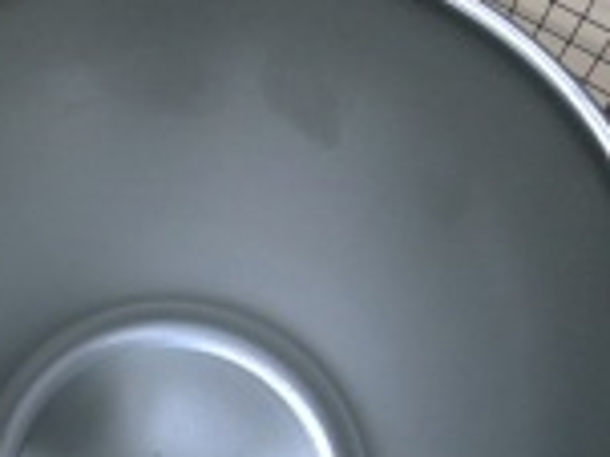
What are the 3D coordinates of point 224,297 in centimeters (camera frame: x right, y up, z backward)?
(-1.2, -1.0, -12.3)

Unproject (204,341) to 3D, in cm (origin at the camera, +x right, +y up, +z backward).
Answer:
(-1.4, -1.6, -12.4)

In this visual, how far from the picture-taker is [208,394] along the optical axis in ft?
0.394

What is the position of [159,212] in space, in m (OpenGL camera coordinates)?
(-0.019, 0.002, -0.115)

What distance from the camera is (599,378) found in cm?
9.1

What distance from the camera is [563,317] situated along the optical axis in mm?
96

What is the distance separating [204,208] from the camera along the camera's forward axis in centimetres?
11.5

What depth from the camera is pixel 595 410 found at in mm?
90

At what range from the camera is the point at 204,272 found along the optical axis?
0.121 m

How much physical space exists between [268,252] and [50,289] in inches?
1.16

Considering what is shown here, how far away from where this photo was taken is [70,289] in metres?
0.115

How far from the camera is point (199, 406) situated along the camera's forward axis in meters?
0.119

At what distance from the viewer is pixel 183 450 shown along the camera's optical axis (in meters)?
0.115
